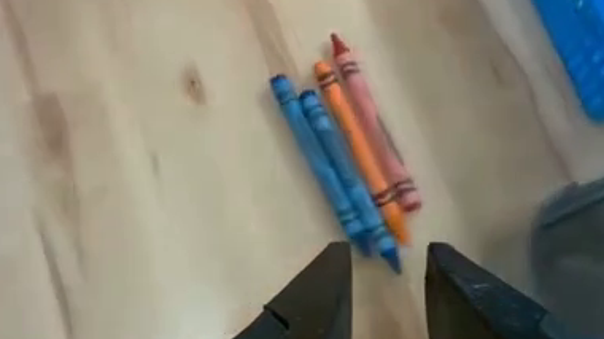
The blue crayon near (323, 124) is out of line with the gripper, and to fix that it must be moved in the image to the right.
In image terms, the vertical direction the blue crayon near (323, 124) must move to reach the orange crayon near (382, 193) is down.
